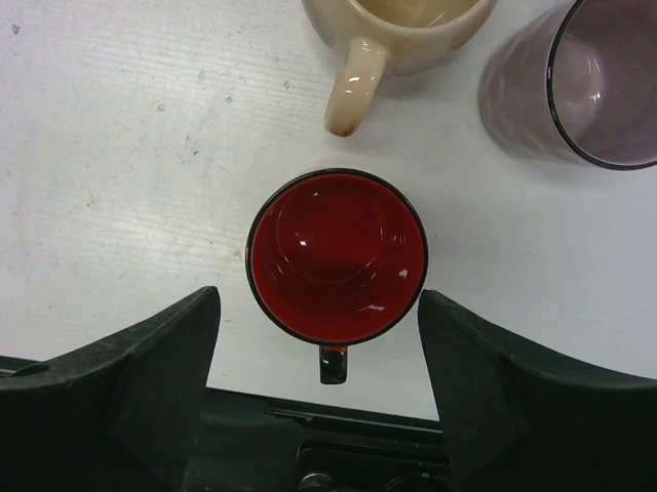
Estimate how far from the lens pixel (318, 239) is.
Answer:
around 27.1 centimeters
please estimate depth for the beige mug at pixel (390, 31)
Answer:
around 17.0 centimeters
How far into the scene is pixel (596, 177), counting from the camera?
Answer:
around 27.6 centimeters
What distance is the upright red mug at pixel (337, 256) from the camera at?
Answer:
around 27.5 centimeters
